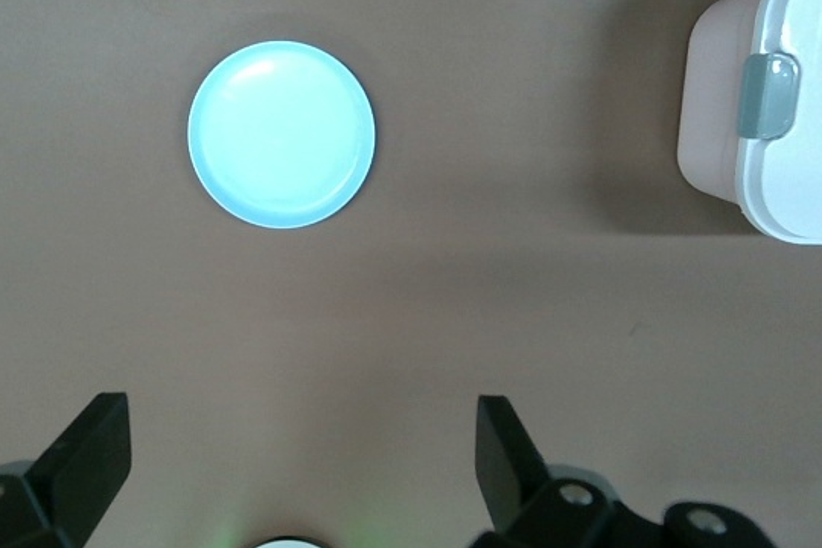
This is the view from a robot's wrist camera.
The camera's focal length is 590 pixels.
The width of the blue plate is 19 cm.
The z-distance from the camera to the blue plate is 60 cm.
